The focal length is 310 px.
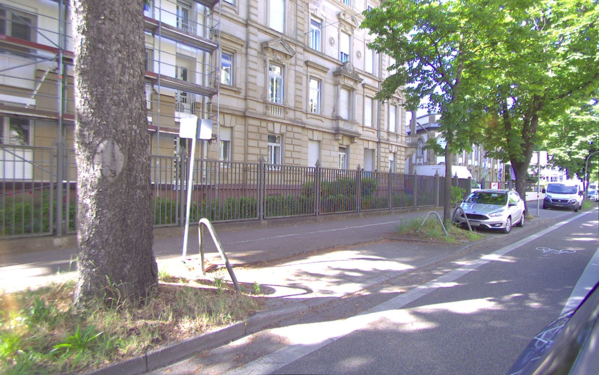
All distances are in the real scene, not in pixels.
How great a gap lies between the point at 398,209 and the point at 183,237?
427 inches

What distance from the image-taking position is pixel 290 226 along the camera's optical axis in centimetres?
978

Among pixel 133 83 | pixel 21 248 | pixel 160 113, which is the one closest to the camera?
pixel 133 83

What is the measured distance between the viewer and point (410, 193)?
53.6 ft

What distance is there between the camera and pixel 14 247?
5785 mm

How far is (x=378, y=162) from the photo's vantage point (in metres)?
24.5

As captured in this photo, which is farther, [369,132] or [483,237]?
[369,132]

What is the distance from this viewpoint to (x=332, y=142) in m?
20.7

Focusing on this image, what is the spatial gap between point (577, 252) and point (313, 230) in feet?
21.2

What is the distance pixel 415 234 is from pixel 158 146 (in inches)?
422

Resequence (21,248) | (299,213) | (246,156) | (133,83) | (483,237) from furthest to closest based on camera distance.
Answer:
(246,156) → (299,213) → (483,237) → (21,248) → (133,83)

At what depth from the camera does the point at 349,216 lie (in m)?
12.5

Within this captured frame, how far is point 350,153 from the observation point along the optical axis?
872 inches

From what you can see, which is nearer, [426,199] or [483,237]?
[483,237]

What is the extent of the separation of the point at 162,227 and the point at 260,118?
10.0 m

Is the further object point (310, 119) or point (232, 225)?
point (310, 119)

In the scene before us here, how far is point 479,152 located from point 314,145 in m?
31.0

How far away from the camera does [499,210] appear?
10.7 metres

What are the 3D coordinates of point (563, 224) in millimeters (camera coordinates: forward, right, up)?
(13189, 11412, -1652)

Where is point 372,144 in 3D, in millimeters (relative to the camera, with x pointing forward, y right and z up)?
(23932, 5969, 2931)

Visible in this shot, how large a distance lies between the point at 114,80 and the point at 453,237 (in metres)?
8.74

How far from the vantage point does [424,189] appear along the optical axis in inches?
678

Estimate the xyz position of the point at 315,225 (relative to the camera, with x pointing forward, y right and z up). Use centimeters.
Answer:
(1015, 64, -131)
